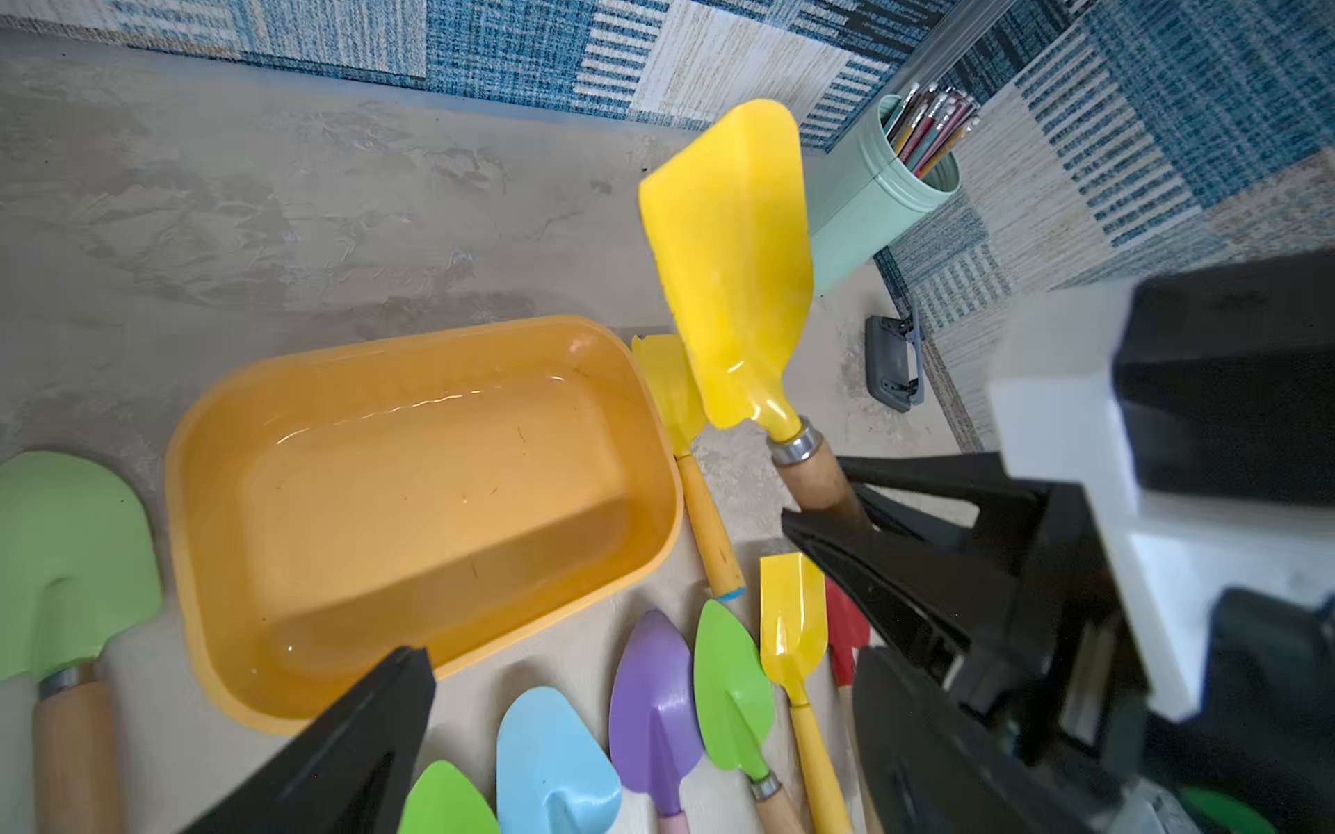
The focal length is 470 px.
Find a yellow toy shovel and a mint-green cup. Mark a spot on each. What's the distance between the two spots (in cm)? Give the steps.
Yellow toy shovel: at (795, 632), depth: about 35.8 cm
Mint-green cup: at (864, 195), depth: about 41.9 cm
Gap in the image plane: about 34.9 cm
Depth gap = 41.9 - 35.8 = 6.1 cm
Straight-line distance = sqrt(gap in the image plane^2 + depth gap^2) = sqrt(34.9^2 + 6.1^2) = 35.4 cm
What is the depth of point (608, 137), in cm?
48.3
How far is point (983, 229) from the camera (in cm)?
56.5
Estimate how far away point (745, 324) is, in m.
0.162
